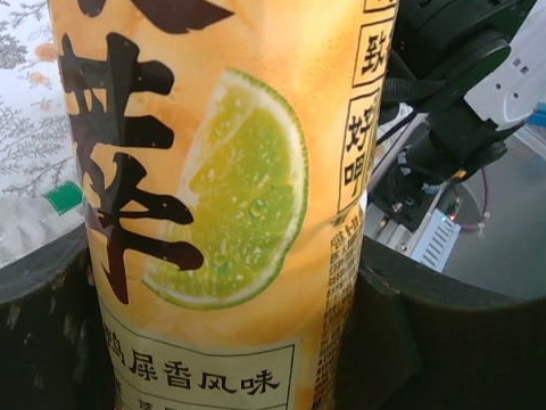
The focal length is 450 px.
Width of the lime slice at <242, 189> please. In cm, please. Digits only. 1.9
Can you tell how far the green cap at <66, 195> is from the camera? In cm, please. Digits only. 36.8
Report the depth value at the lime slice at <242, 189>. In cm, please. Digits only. 6.1
